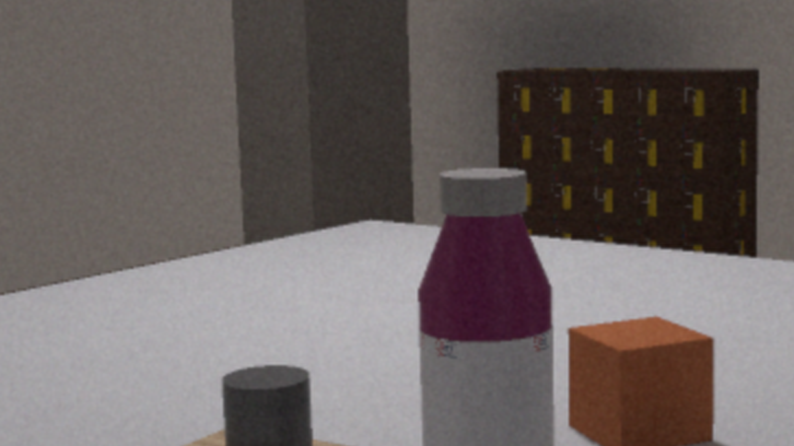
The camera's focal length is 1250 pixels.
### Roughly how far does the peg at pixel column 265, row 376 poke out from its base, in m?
0.03

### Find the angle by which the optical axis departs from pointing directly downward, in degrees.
81

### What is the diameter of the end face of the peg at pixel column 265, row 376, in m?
0.03

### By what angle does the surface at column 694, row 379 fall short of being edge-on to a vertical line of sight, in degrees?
0

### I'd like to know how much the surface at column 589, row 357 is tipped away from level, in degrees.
90

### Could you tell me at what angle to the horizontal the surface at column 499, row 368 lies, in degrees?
90

